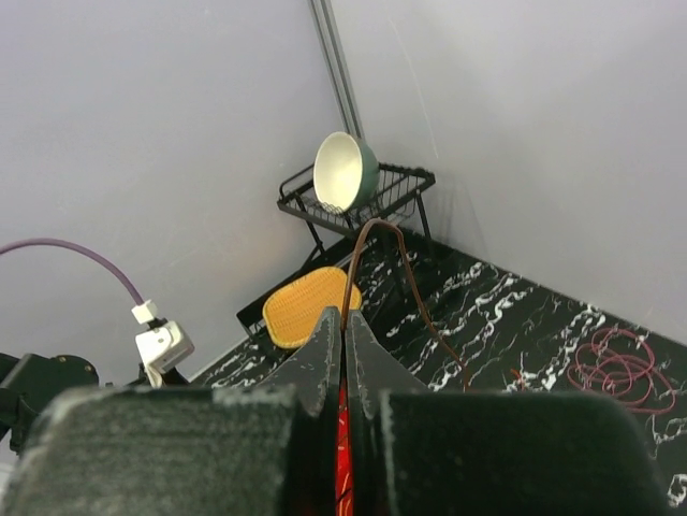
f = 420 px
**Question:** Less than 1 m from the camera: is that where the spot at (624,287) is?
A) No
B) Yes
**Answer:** B

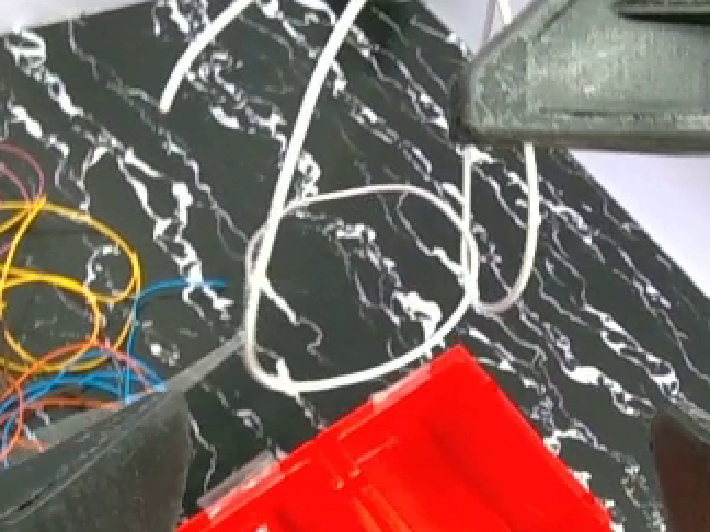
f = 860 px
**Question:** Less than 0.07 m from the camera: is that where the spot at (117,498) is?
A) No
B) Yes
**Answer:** A

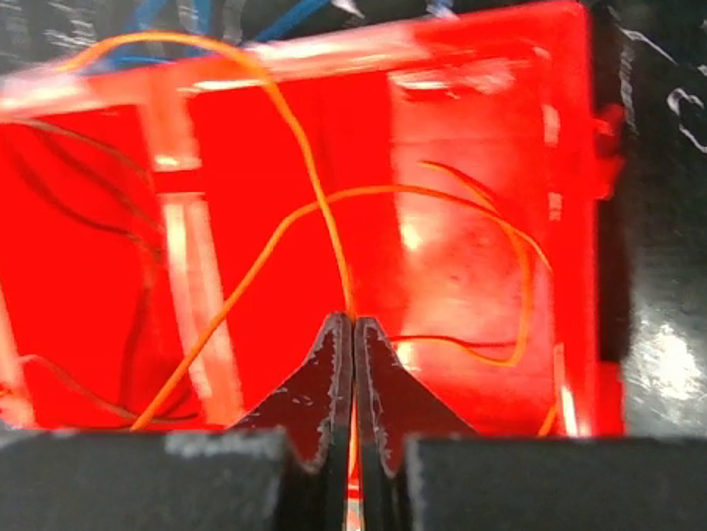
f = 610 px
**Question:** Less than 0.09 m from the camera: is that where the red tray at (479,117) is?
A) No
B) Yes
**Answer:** A

